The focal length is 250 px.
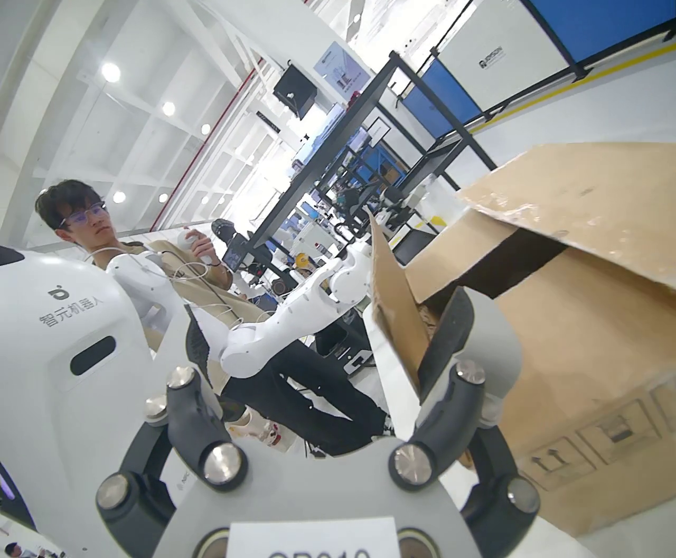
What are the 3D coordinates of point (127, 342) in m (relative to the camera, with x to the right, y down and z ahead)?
(-0.268, 0.072, 0.349)

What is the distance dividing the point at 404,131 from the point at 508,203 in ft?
3.676

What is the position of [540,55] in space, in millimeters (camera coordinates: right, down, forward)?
(1937, -2094, 1962)

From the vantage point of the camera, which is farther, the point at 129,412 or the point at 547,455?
the point at 129,412

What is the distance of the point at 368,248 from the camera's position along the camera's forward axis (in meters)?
0.526

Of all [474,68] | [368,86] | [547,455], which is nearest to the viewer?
[547,455]

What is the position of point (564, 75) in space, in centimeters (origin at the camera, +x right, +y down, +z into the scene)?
(211.3, -188.9, 192.4)

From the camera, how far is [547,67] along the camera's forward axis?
200.1 centimetres

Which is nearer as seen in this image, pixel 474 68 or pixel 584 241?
pixel 584 241

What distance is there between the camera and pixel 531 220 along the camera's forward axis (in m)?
0.191

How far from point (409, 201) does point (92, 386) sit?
0.546m

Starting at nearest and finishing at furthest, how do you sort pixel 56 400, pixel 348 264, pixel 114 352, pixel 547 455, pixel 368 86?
pixel 547 455 < pixel 56 400 < pixel 114 352 < pixel 348 264 < pixel 368 86

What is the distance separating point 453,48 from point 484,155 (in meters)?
3.055

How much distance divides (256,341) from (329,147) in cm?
65.5

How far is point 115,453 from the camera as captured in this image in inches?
11.60

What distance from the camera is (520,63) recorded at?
7.087ft

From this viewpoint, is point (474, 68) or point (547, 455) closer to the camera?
point (547, 455)

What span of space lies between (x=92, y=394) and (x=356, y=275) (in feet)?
1.387

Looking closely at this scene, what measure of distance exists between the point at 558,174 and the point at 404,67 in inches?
31.88

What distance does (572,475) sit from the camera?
0.136m

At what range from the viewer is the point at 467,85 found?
2.922 m

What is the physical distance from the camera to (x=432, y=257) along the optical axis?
12.12 inches

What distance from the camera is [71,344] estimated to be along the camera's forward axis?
276mm
